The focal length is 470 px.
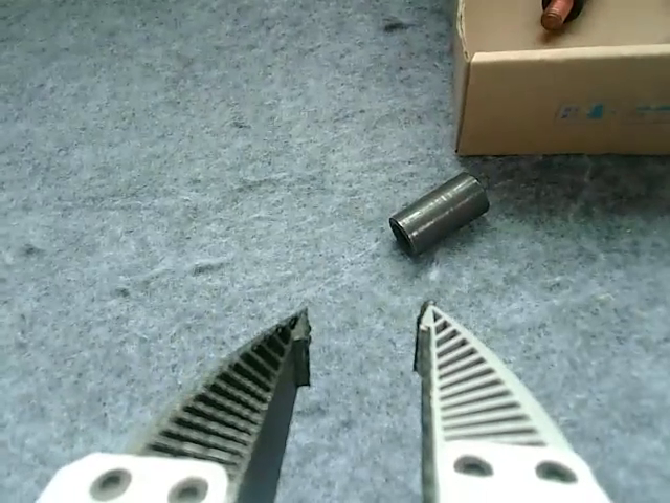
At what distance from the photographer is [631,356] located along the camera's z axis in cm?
15.5

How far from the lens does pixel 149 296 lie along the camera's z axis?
0.195 meters

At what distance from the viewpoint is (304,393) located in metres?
0.167

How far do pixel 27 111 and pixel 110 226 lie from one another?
0.100 m

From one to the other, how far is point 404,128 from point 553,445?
0.156m

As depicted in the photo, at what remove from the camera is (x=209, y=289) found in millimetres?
191

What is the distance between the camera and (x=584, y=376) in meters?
0.155

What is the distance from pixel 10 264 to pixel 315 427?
6.20 inches

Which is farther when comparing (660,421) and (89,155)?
(89,155)

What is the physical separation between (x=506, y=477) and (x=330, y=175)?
151 mm

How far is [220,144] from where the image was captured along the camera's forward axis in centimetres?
22.2

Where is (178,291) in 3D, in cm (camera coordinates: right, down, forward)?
(-6.4, 1.7, 19.3)

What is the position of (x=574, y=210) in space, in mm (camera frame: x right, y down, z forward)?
(90, -16, 179)

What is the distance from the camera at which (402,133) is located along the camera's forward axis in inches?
8.17

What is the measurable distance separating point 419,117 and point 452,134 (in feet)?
0.056

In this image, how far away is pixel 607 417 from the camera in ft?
0.489

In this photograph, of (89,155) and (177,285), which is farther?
(89,155)

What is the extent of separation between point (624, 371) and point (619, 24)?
0.153 m

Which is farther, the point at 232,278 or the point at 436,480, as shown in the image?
the point at 232,278

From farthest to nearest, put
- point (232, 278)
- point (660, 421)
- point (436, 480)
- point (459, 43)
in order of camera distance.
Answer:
point (232, 278) → point (459, 43) → point (660, 421) → point (436, 480)

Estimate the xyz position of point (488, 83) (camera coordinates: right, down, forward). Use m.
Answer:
(0.051, -0.056, 0.157)

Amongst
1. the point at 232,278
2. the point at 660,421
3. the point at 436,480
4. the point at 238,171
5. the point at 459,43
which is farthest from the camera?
the point at 238,171

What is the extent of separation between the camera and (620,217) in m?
0.175
